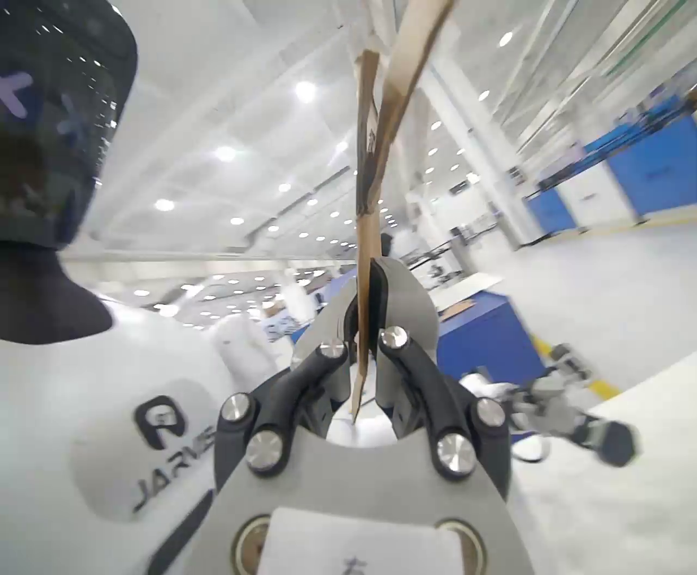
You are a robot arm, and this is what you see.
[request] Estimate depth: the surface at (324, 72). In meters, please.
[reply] Approximately 3.498 m.
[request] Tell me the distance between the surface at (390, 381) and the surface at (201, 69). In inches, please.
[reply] Approximately 151.7 in.
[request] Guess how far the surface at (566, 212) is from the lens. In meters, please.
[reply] Approximately 4.357 m.
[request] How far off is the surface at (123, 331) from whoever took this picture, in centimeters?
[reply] Approximately 18.4 cm.
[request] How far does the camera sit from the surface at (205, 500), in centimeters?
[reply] Approximately 15.7 cm.
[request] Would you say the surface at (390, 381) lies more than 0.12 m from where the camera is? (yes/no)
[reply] No.
